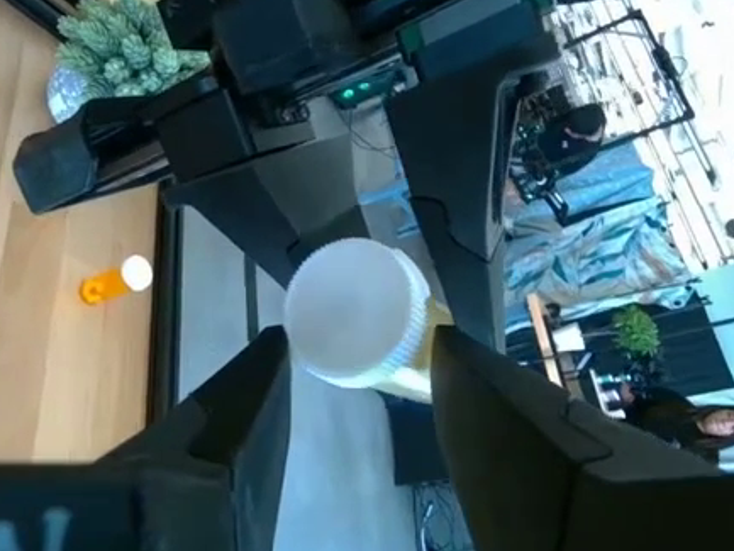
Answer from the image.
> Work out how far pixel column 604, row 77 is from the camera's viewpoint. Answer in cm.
around 397.4 cm
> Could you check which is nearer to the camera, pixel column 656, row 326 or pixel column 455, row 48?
pixel column 455, row 48
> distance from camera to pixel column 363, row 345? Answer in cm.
around 10.0 cm
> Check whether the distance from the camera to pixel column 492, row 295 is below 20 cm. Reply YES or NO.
YES
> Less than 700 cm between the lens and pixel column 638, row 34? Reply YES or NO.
YES
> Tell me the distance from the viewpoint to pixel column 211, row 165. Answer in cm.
around 13.2 cm
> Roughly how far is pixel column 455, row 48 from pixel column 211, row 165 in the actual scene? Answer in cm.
around 6.2 cm
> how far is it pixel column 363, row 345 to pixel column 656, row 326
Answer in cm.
around 397.9 cm
